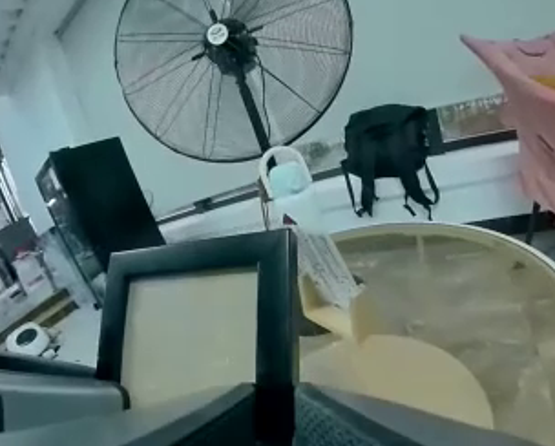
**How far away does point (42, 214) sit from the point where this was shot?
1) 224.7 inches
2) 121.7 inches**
2) 121.7 inches

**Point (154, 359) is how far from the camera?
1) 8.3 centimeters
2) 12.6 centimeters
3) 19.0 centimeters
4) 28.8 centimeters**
2) 12.6 centimeters

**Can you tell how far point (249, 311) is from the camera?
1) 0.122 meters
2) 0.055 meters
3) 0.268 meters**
1) 0.122 meters

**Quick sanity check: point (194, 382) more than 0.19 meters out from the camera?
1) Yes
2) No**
2) No

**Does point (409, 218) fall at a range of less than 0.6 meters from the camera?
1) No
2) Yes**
1) No

